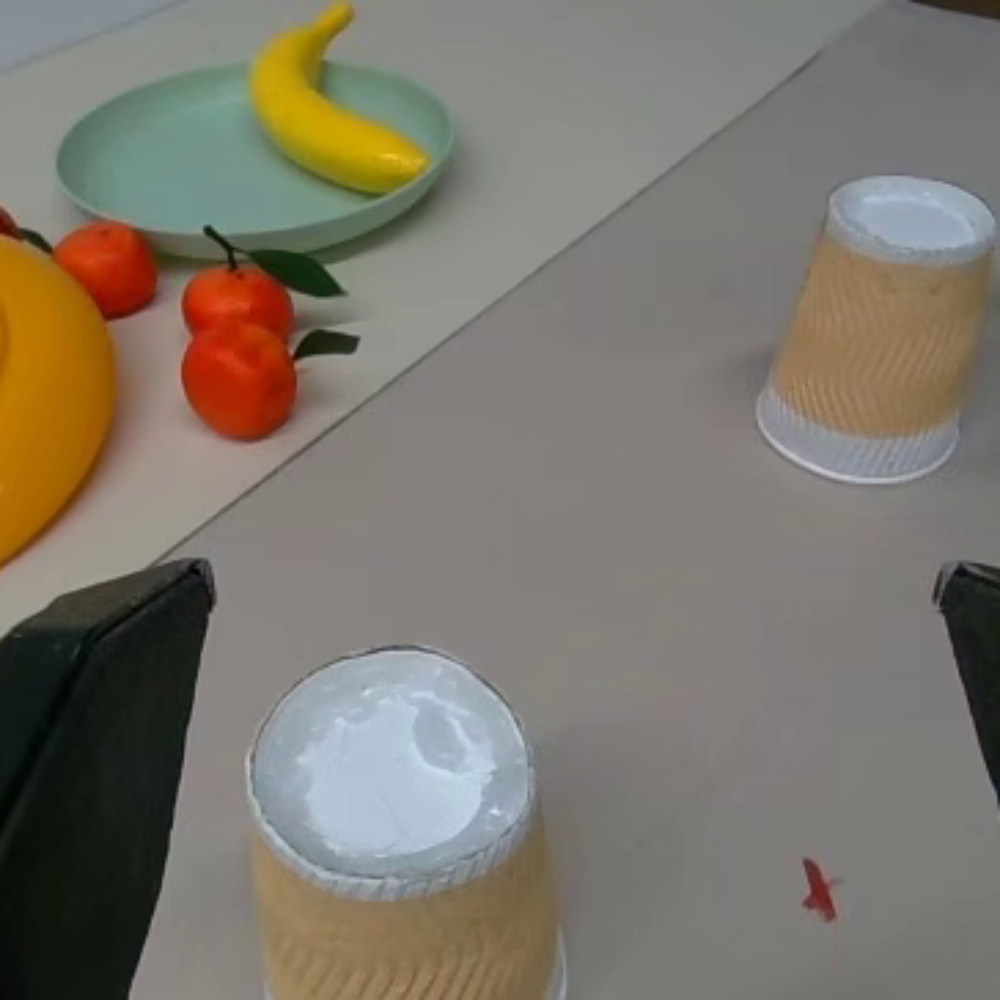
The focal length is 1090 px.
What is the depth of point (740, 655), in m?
0.321
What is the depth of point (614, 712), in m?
0.308
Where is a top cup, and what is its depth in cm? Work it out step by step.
Position in the image: (861, 402)
Edge pixels: (838, 480), (937, 182)
Size in the image = sqrt((937 - 838)^2 + (480 - 182)^2) = 314 px
Actual size ≈ 10.1 cm
Distance = focal length * actual size / size in the image = 1090 * 10.1 / 314 = 35.1 cm
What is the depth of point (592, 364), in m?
0.427
